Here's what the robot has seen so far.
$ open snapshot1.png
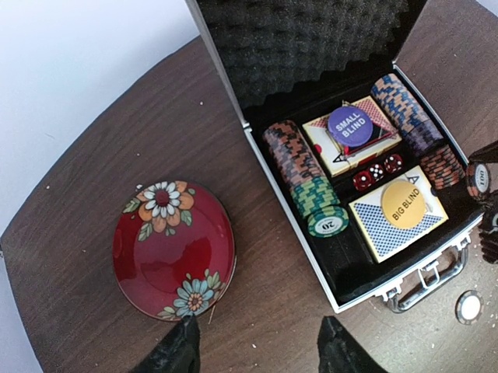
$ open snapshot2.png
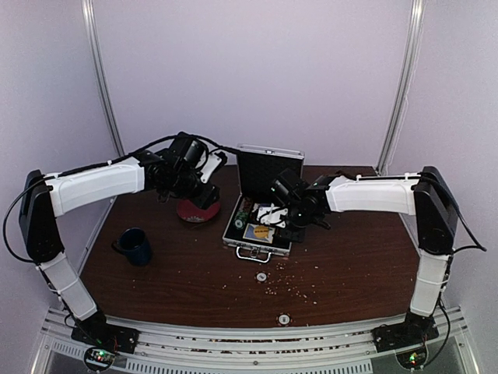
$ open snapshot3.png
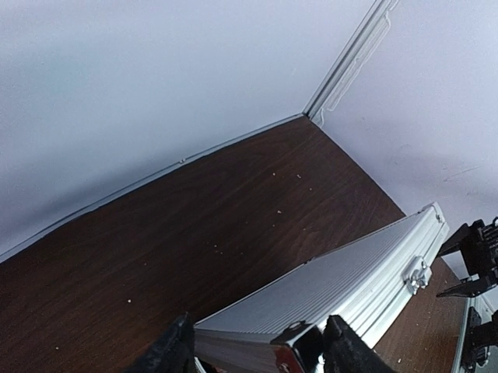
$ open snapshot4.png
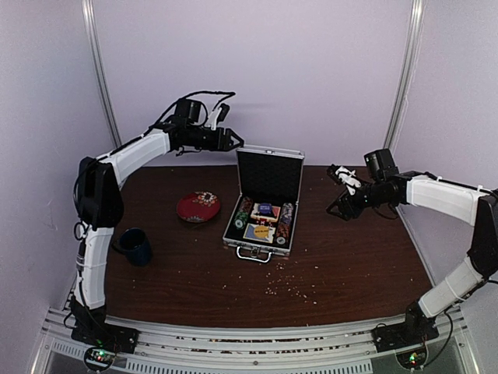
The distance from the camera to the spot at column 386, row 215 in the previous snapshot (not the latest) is 575mm.
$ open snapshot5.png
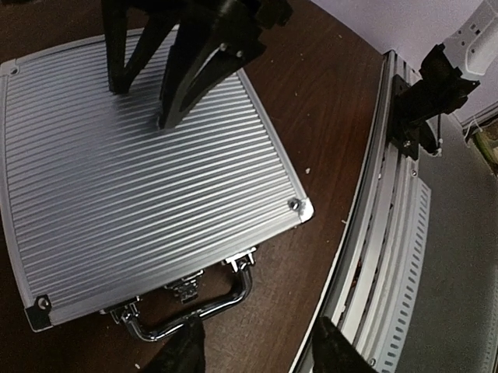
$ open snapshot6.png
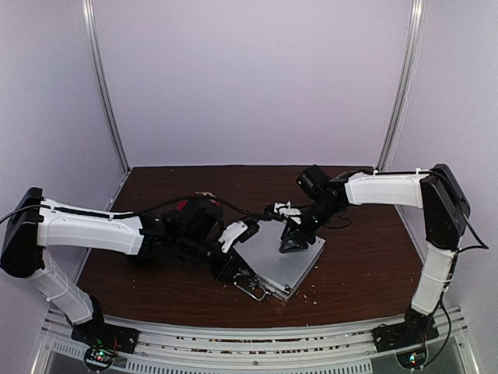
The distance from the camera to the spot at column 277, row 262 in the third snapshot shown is 386mm.
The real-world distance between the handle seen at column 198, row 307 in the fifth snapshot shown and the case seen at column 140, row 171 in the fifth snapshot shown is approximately 114mm.
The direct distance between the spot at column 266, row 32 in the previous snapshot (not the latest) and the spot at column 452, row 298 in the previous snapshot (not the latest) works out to 504mm.
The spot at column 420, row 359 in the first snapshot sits 202mm from the camera.
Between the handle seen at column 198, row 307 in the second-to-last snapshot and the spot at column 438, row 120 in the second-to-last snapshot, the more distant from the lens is the spot at column 438, row 120 in the second-to-last snapshot.
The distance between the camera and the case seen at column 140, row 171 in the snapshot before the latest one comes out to 150mm.
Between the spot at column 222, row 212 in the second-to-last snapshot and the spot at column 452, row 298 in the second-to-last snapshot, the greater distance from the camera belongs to the spot at column 452, row 298 in the second-to-last snapshot.
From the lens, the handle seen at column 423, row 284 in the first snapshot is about 214mm away.
